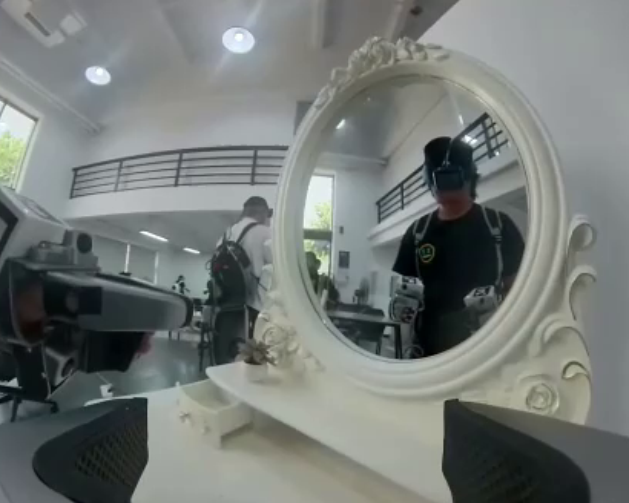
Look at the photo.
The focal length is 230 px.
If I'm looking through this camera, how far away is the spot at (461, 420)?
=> 3.0 inches or so.
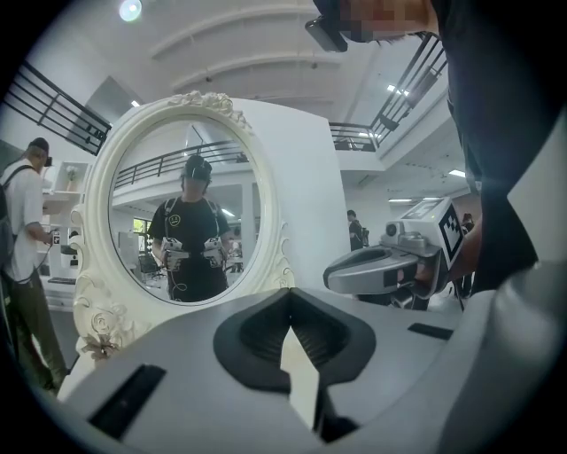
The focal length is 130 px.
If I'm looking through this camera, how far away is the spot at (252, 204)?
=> 19.1 inches or so.
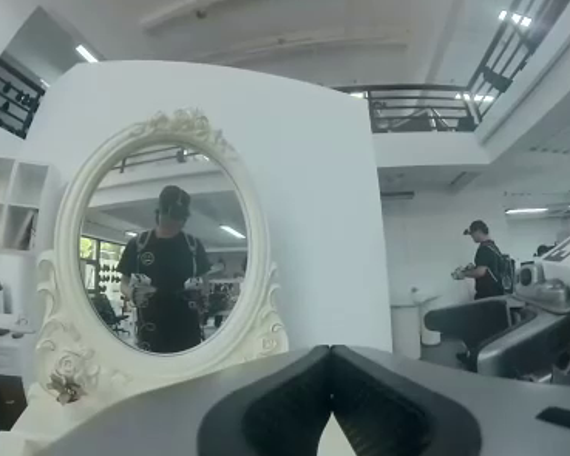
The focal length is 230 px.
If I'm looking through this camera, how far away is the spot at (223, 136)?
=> 27.1 inches or so.
